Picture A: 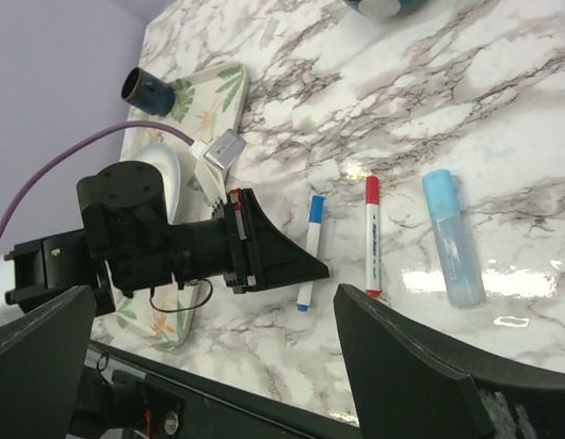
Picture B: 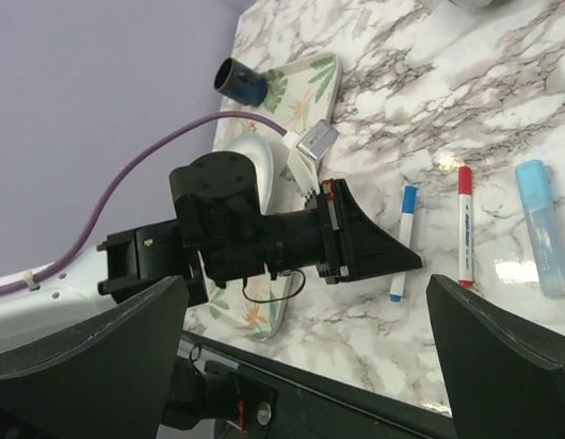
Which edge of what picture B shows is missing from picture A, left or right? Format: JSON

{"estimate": "left"}

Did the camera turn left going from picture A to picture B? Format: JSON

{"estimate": "yes"}

